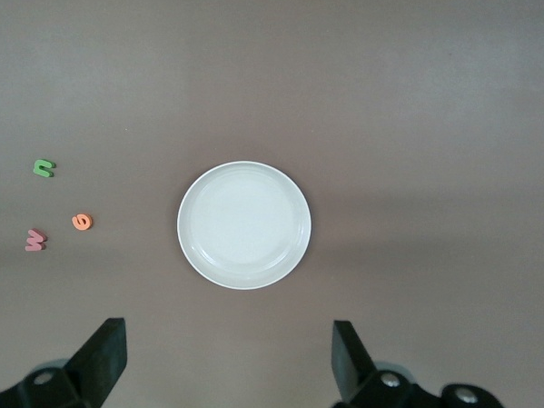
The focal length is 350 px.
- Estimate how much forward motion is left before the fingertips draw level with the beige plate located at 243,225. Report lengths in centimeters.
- 37.8 centimeters in the pointing direction.
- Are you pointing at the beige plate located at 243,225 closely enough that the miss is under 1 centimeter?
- nope
